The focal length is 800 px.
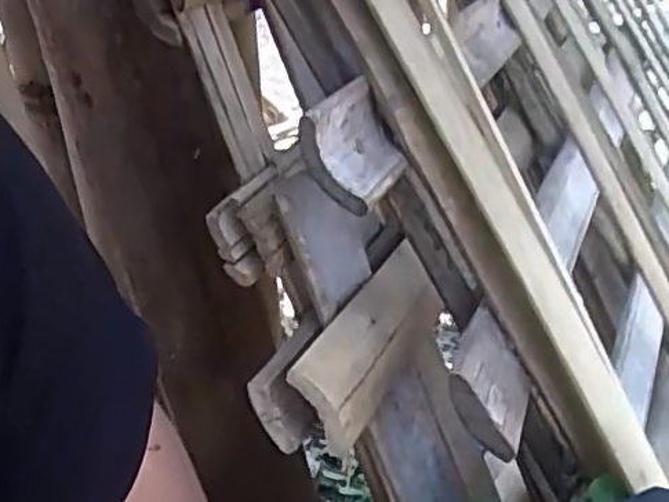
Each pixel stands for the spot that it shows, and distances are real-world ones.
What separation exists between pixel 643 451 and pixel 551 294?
97 millimetres

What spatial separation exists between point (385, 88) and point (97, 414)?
0.658 ft

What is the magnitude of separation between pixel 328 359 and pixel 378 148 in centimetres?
10.3

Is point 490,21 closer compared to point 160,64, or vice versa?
point 160,64

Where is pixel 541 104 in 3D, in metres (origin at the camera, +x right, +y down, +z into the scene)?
(0.169, -0.120, 0.661)

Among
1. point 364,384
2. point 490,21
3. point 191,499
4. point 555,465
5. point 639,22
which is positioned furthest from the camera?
point 639,22

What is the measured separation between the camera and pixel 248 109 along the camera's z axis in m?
0.438

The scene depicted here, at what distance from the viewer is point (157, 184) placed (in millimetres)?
527

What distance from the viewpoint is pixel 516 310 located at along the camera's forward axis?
40.2 cm

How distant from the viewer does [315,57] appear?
40.9 cm

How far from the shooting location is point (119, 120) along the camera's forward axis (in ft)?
1.618

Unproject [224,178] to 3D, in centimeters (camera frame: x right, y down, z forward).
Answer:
(-7.7, -5.1, 55.9)

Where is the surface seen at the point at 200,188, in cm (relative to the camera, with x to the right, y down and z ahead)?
(-9.2, -4.3, 54.7)

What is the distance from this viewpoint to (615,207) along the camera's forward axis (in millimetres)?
534

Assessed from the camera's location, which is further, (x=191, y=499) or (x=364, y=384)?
(x=364, y=384)

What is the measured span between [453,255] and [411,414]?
95 millimetres

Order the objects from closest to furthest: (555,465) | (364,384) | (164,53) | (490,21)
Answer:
(364,384), (555,465), (164,53), (490,21)

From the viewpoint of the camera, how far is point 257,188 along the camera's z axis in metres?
0.418

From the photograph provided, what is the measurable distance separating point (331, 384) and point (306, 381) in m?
0.012

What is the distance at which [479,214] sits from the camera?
0.386 meters

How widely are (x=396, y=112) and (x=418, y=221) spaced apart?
66 millimetres

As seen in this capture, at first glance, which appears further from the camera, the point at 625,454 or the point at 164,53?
the point at 164,53

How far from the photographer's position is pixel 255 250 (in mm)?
415
